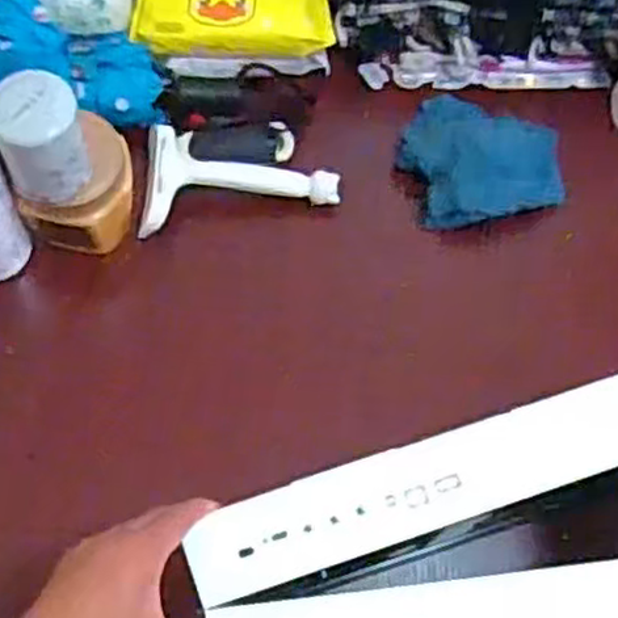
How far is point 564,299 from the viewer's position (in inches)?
33.37

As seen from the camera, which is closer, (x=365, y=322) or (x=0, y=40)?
(x=0, y=40)

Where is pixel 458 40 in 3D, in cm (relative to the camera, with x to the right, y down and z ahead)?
(13.5, -24.6, 85.3)

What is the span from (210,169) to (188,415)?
22.6 cm

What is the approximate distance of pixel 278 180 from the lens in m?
0.804

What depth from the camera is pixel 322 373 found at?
0.837 metres

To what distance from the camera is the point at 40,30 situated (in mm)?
769

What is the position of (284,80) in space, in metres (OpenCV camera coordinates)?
(-0.025, -0.210, 0.833)

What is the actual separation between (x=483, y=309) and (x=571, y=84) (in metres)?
0.225

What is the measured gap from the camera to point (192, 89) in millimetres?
813

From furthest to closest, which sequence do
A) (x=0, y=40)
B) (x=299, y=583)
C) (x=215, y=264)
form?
(x=215, y=264)
(x=0, y=40)
(x=299, y=583)

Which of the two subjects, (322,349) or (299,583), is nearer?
(299,583)

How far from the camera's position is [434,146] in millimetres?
803

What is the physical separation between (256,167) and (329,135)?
0.302 ft

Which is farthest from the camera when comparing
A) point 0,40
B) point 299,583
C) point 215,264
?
point 215,264

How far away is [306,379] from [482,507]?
0.321 metres

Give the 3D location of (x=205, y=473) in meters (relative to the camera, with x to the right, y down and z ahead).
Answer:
(-0.097, 0.154, 0.811)

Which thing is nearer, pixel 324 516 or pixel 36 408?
pixel 324 516

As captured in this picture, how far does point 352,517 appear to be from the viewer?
53.4 centimetres

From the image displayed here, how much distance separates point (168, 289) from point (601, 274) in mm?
398

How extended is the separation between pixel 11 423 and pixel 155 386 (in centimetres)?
13.6

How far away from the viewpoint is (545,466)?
55.3cm

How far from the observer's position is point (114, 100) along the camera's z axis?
2.612ft
